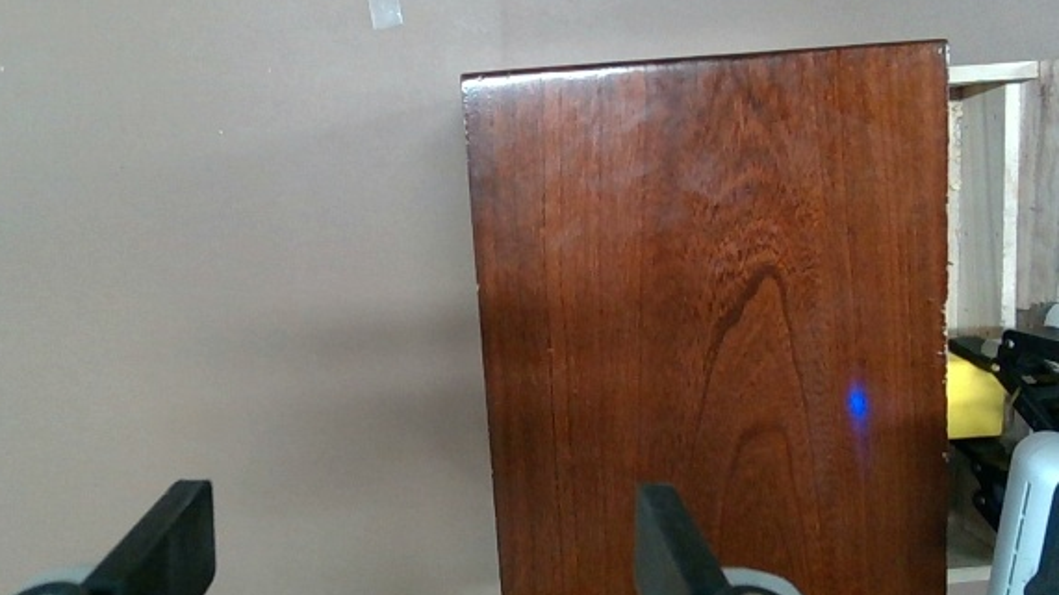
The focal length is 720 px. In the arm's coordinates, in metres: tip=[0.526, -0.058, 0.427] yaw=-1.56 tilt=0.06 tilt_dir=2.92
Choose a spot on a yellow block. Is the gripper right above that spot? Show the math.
Yellow block: pixel (974, 392)
Going straight down, the gripper lands at: (465, 228)
Offset right in the picture ~ 0.312 m
Offset up in the picture ~ -0.083 m
Picture right, in the arm's axes = (cos(yaw), sin(yaw)) = (cos(-1.56), sin(-1.56)) = (0.011, -1.000)
Picture up, in the arm's axes = (-sin(yaw), cos(yaw)) = (1.000, 0.011)
Move = offset right * picture right + offset up * picture up = 0.312 * (0.011, -1.000) + (-0.083) * (1.000, 0.011) = (-0.080, -0.313) m
New position = tip + move = (0.526, -0.058) + (-0.080, -0.313) = (0.446, -0.371) m
Distance to move = sqrt((-0.080)**2 + (-0.313)**2) = 0.323 m
Lined up (within 0.02 m)? 0.323 >= 0.02, so no
